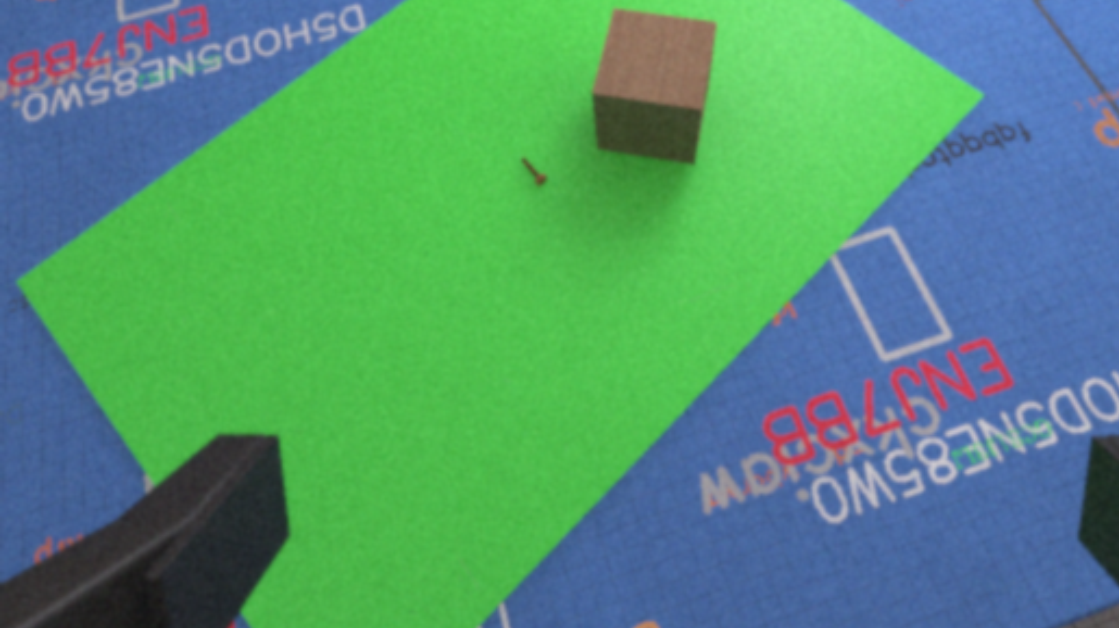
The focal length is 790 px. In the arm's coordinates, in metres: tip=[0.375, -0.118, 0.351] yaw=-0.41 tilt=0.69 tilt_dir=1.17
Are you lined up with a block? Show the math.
Block: pixel (652, 85)
Spot straight below the gripper: (653, 565)
Error right in the image ≈ 0.004 m
Error up in the image ≈ 0.217 m
Image right, in the arm's axes = (cos(yaw), sin(yaw)) = (cos(-0.41), sin(-0.41)) = (0.917, -0.399)
Image up, in the arm's axes = (-sin(yaw), cos(yaw)) = (0.399, 0.917)
Move = error right * image right + error up * image up = 0.004 * (0.917, -0.399) + 0.217 * (0.399, 0.917) = (0.090, 0.197) m
Target = tip + move = (0.375, -0.118) + (0.090, 0.197) = (0.465, 0.079) m
Length of the move = sqrt(0.090^2 + 0.197^2) = 0.217 m
Lined up (within 0.02 m)? 0.217 >= 0.02, so no
